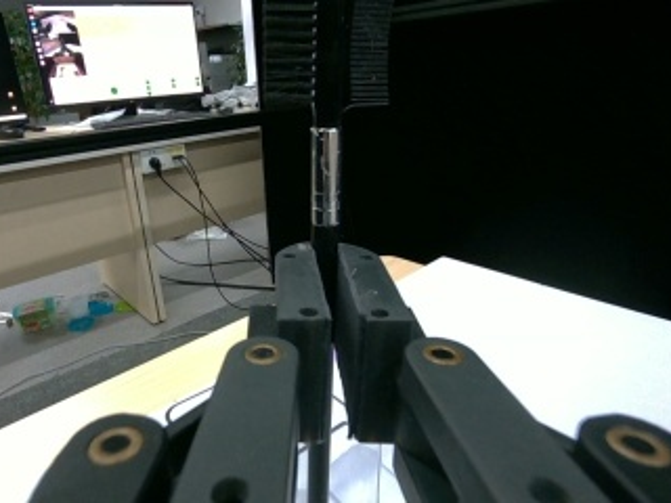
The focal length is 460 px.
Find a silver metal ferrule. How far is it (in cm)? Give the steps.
Location: (326, 135)
Edge pixels: (325, 128), (325, 225)
Size in the image = 225 - 128 = 97 px
Real size ~ 2.2 cm
Depth = focal length * real size / size in the image = 460 * 2.2 / 97 = 10.4 cm
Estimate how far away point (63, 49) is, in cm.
162.5
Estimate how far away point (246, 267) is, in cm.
221.4
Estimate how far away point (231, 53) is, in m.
5.084
